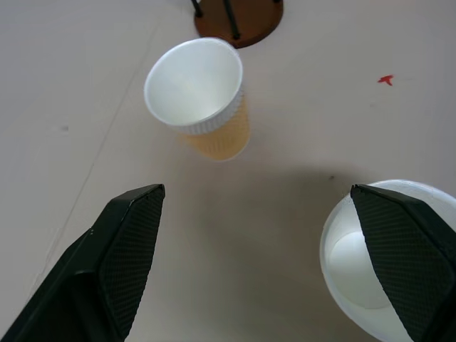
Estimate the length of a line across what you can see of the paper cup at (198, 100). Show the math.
Physical size ≈ 6.9 cm
Edges: (147, 106), (243, 95)
Size in the image = √((243 - 147)² + (106 - 95)²) = 97 px
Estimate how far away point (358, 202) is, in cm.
10.0
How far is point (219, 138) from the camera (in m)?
0.218
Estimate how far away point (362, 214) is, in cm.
9.7
